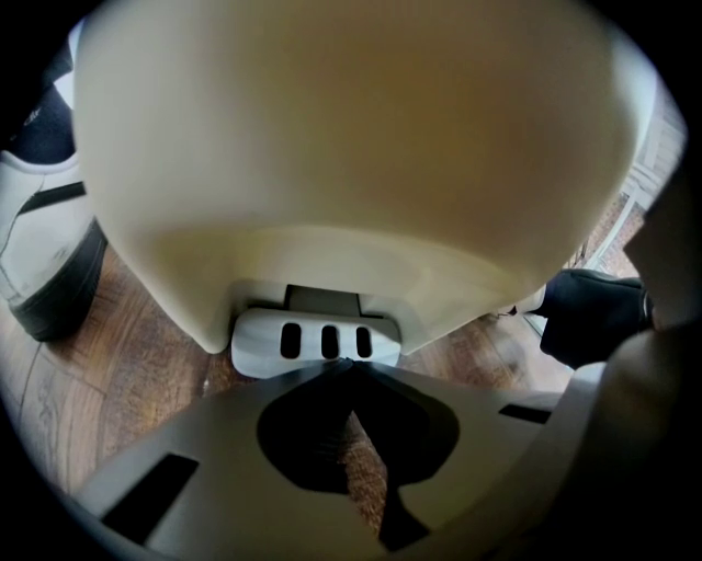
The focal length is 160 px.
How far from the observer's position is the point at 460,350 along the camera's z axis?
200 mm

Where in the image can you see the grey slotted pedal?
(318, 340)

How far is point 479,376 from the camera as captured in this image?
6.96 inches

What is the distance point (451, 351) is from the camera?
19.5 cm
